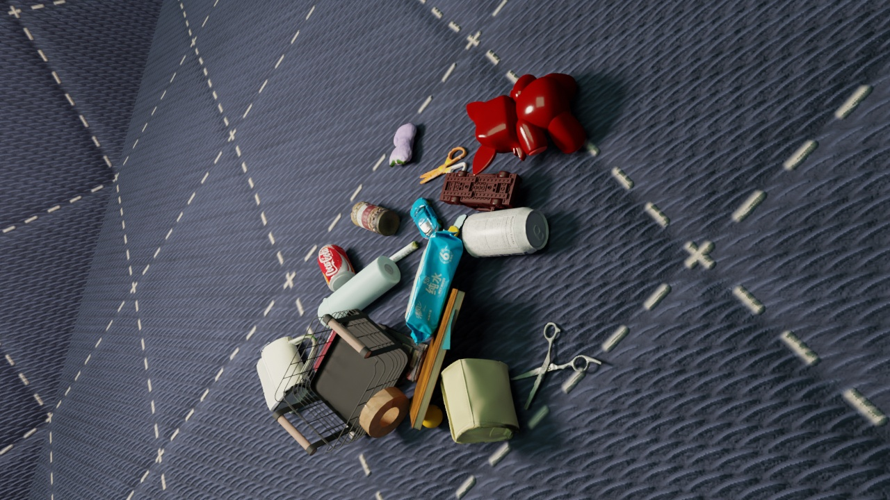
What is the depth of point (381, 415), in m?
1.138
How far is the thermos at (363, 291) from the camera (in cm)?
132.4
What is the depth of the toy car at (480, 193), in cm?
115.3
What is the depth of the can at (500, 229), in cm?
108.4
